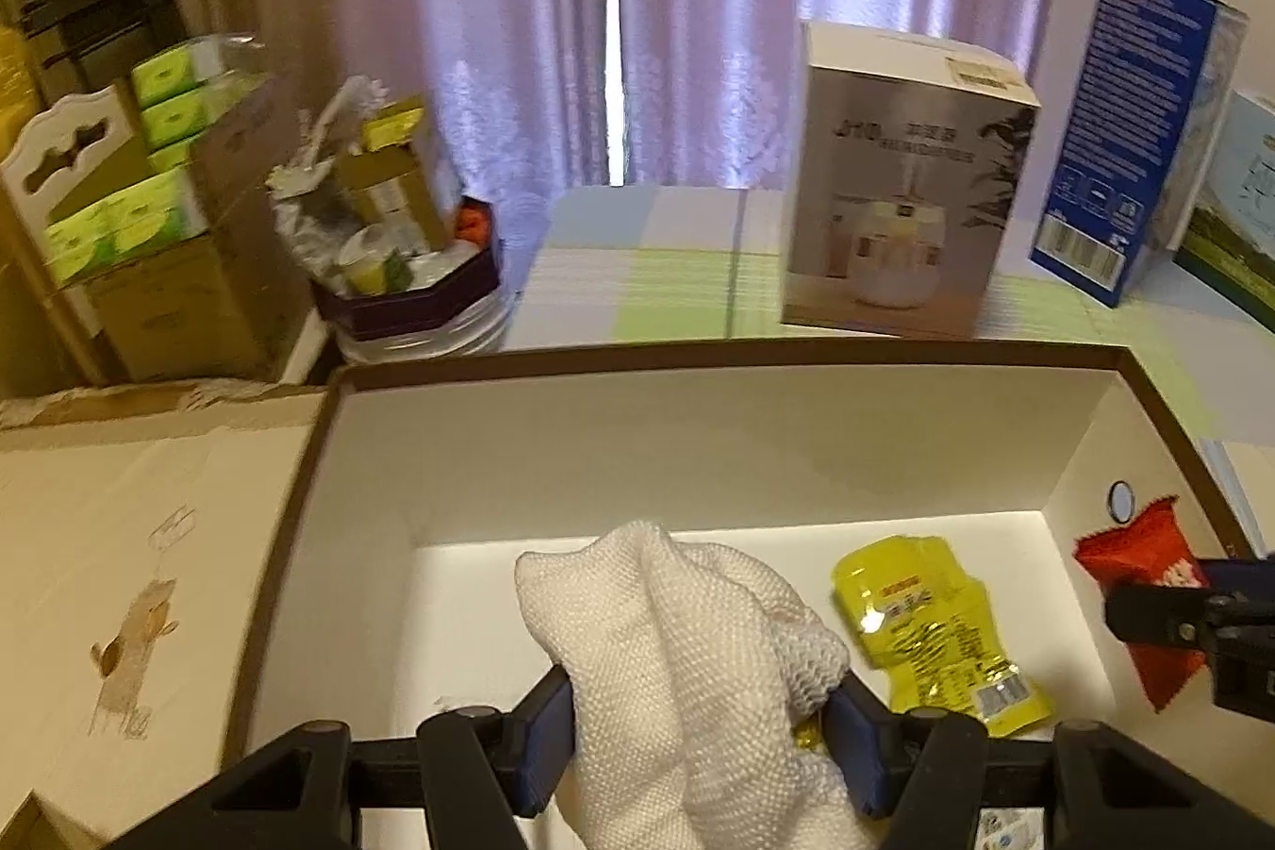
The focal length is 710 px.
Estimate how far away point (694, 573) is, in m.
0.13
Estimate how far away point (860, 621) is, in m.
0.28
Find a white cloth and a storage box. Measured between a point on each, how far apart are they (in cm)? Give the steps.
White cloth: pixel (694, 659), depth: about 12.0 cm
Storage box: pixel (914, 126), depth: about 32.2 cm
Offset across the image: about 25.3 cm
Depth offset = 32.2 - 12.0 = 20.2 cm
Total distance = sqrt(offset across the image^2 + depth offset^2) = sqrt(25.3^2 + 20.2^2) = 32.4 cm
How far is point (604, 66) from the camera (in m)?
1.13
